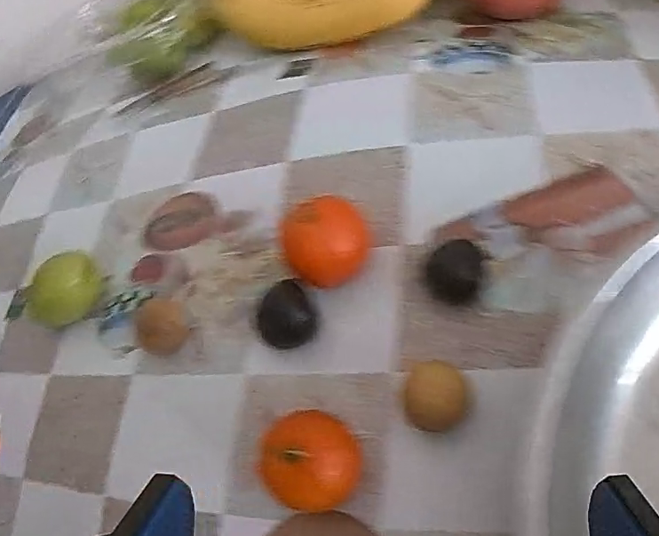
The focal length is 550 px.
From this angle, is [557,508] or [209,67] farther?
[209,67]

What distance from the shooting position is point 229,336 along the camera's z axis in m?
0.250

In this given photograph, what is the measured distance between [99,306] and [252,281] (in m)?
0.102

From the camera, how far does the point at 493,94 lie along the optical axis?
0.278 metres

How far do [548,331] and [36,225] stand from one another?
1.161ft

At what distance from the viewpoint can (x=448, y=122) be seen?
277 millimetres

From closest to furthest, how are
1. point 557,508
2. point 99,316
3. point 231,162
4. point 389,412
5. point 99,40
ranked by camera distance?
point 557,508
point 389,412
point 99,316
point 231,162
point 99,40

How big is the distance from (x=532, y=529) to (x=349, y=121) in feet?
0.769

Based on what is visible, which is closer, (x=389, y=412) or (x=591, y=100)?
(x=389, y=412)

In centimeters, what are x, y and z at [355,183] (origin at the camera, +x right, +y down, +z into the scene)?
(1.3, -4.3, 27.4)

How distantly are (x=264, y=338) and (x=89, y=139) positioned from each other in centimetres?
27.5

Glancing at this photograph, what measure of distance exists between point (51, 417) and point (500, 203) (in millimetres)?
256

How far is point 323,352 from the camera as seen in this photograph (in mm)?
228

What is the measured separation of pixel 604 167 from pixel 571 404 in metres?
0.129

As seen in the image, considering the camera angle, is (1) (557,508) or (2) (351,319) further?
(2) (351,319)

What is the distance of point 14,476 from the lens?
0.825 ft

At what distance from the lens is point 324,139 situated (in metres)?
0.300

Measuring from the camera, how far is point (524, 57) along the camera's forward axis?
289mm

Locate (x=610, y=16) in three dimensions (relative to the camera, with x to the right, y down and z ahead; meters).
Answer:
(0.175, -0.170, 0.294)

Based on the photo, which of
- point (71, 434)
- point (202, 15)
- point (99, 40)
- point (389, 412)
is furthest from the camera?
point (99, 40)

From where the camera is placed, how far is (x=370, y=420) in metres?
0.204

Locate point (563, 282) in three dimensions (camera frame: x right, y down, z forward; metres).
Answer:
(0.095, 0.004, 0.207)

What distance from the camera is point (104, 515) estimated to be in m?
0.220
